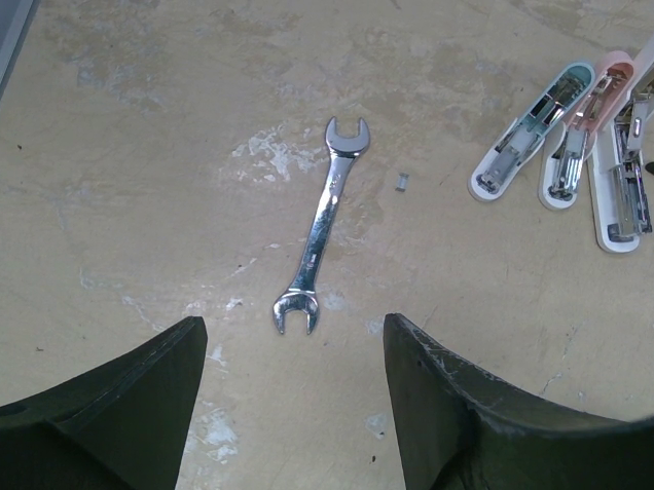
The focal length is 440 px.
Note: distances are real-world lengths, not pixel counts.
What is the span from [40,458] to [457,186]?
32.9cm

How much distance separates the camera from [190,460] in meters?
0.298

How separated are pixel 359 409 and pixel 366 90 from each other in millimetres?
244

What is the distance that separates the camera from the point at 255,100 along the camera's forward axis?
13.72 inches

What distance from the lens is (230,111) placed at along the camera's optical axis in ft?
1.134

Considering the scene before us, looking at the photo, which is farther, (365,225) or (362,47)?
(362,47)

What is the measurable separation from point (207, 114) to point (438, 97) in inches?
7.29

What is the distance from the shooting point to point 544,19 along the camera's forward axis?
37.9 cm

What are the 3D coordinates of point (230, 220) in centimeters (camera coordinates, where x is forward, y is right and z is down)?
(33.0, -7.2, -1.8)

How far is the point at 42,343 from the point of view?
1.001 ft

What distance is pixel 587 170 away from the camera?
13.95 inches

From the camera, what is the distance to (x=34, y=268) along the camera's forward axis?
314 millimetres

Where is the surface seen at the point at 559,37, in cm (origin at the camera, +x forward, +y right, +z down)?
(37.6, 19.7, -17.6)

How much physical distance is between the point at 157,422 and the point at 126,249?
24.9 centimetres

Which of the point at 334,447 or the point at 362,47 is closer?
the point at 334,447

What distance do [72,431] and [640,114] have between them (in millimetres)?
387

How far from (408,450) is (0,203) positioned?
34.8 centimetres

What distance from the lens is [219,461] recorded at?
29.9 cm

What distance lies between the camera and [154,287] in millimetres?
317

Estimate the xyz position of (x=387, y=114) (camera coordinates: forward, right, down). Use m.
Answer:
(0.353, 0.048, -0.104)

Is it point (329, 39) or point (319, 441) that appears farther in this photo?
point (329, 39)
